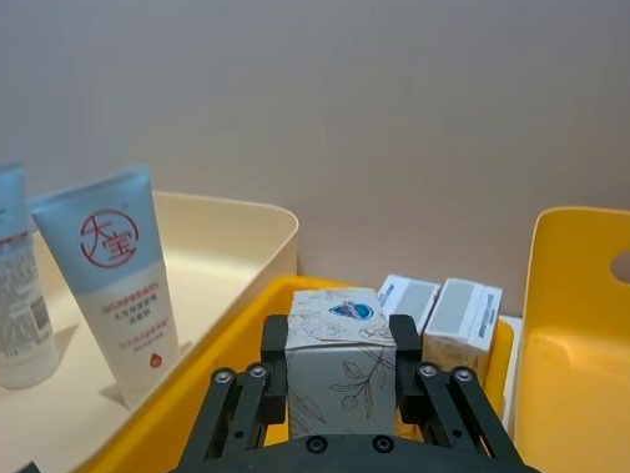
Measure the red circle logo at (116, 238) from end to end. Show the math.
True size ≈ 3.6 cm
Endpoints: (81, 238), (139, 238)
Apparent size = 139 − 81 = 58 px
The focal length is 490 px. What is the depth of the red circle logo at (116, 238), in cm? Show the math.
Distance from the camera = focal length × true size / apparent size = 490 × 3.6 / 58 = 30.4 cm
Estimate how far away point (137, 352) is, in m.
0.34
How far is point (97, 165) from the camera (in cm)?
58.1
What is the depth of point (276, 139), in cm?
47.0
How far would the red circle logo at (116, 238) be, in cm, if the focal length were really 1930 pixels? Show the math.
Distance from the camera = focal length × true size / apparent size = 1930 × 3.6 / 58 = 119.8 cm
